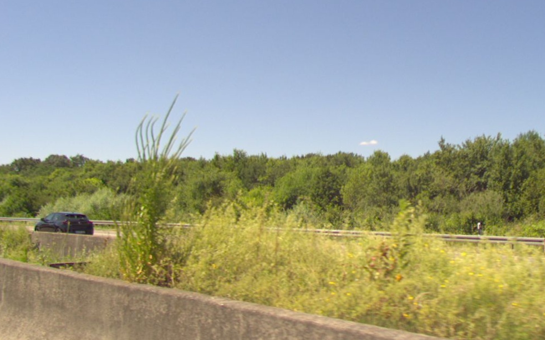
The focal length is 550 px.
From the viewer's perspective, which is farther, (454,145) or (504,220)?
(454,145)

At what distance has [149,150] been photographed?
4874 mm

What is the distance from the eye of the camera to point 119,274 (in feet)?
37.2

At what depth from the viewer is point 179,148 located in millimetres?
4755

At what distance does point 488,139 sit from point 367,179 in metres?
14.5

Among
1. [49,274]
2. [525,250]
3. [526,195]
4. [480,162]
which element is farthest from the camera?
[480,162]

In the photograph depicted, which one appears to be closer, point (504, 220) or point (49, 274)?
point (49, 274)

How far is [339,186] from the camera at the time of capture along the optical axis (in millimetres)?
61594

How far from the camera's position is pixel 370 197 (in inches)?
2007

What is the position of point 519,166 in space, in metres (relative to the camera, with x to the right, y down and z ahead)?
(19.68, -0.24, 42.34)

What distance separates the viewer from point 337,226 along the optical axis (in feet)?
114

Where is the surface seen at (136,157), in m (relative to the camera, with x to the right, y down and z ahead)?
(-1.11, -0.09, 4.74)

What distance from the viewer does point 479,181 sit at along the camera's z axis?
43.7m

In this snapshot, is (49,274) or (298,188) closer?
(49,274)

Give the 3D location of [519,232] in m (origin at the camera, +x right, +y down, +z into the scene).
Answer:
(1.89, 0.46, 4.03)

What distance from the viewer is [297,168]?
256ft

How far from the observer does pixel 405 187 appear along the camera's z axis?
4912 centimetres

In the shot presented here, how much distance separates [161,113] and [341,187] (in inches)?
2209

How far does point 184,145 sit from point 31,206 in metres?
73.3

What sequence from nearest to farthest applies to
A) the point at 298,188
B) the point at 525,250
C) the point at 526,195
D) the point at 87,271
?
the point at 525,250 → the point at 87,271 → the point at 526,195 → the point at 298,188

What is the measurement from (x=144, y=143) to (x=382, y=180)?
47706 mm

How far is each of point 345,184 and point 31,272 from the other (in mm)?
52242

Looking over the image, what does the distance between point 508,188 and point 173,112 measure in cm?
4332
